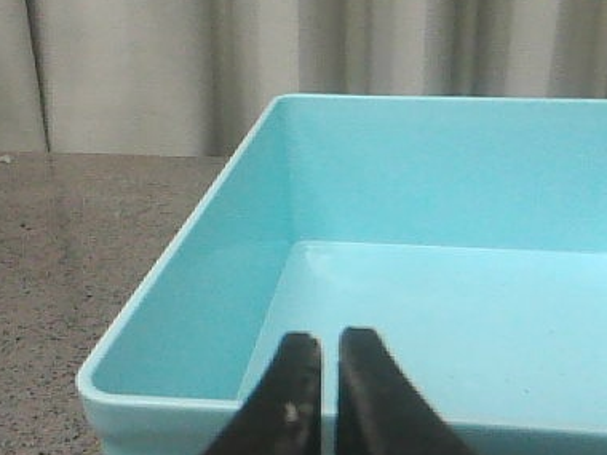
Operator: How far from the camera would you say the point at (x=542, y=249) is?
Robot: ~49.3 cm
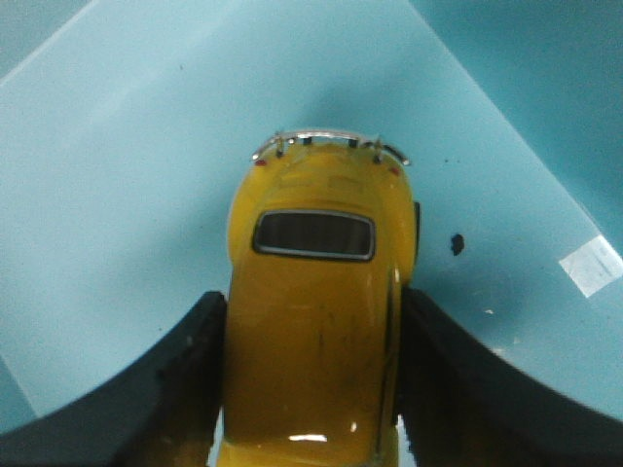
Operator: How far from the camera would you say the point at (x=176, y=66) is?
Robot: ~18.8 cm
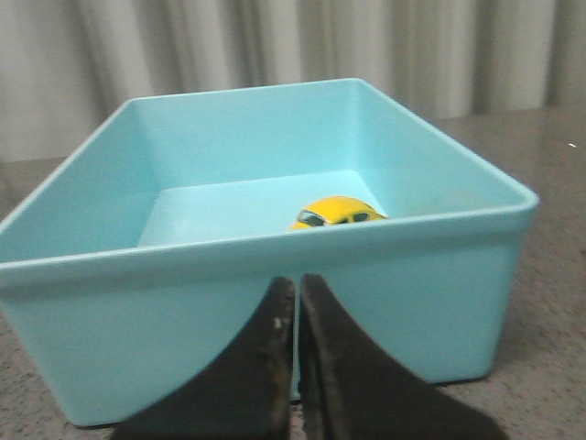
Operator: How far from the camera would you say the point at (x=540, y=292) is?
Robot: ~30.1 cm
